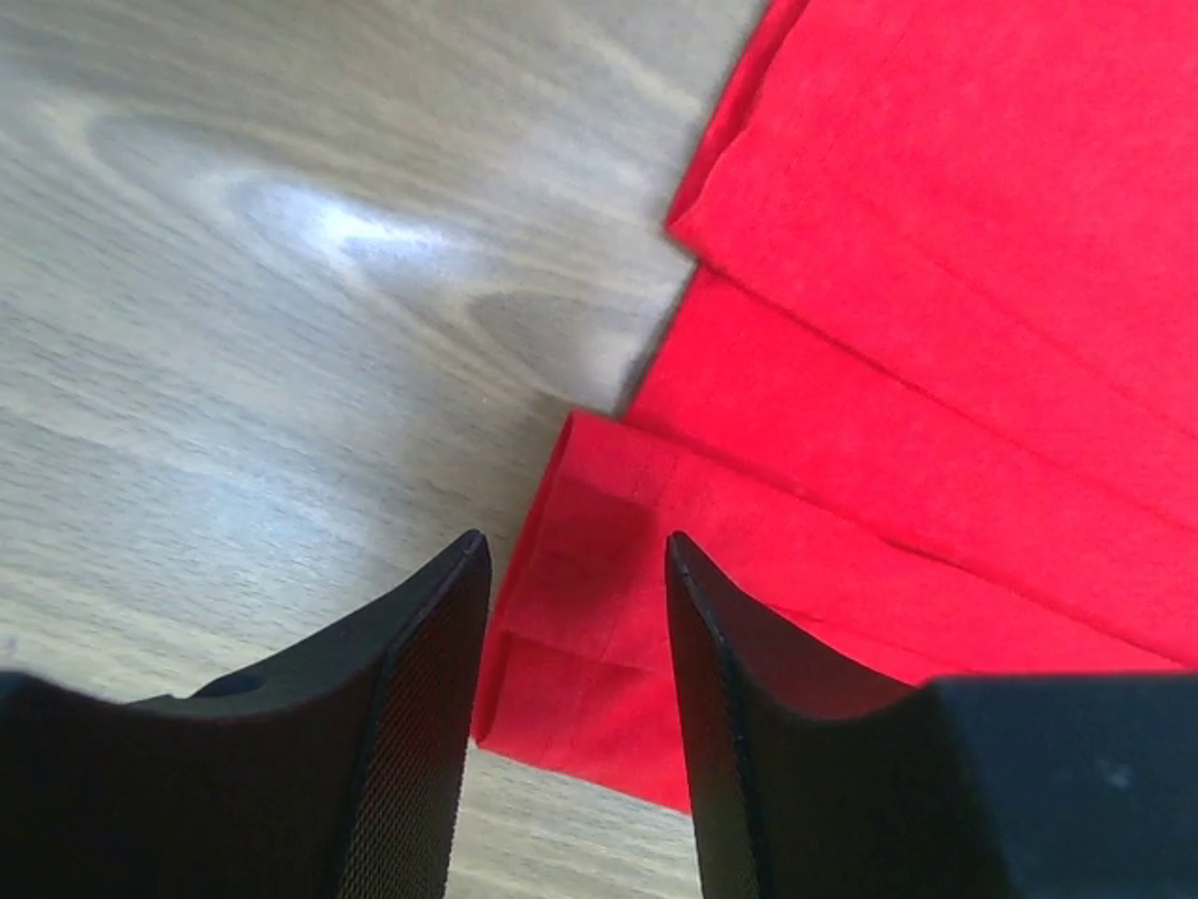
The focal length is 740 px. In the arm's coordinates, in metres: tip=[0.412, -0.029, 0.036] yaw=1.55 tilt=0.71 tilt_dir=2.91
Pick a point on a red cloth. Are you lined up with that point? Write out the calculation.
Red cloth: pixel (925, 431)
Spot straight below the gripper: (566, 536)
Offset right in the picture ≈ 0.088 m
Offset up in the picture ≈ 0.020 m
Picture right, in the arm's axes = (cos(yaw), sin(yaw)) = (cos(1.55), sin(1.55)) = (0.021, 1.000)
Picture up, in the arm's axes = (-sin(yaw), cos(yaw)) = (-1.000, 0.021)
Move = offset right × picture right + offset up × picture up = 0.088 × (0.021, 1.000) + 0.020 × (-1.000, 0.021) = (-0.018, 0.088) m
Target = tip + move = (0.412, -0.029) + (-0.018, 0.088) = (0.394, 0.059) m
Length of the move = √((-0.018)² + 0.088²) = 0.090 m
Lined up (within 0.02 m)? 0.090 ≥ 0.02, so no
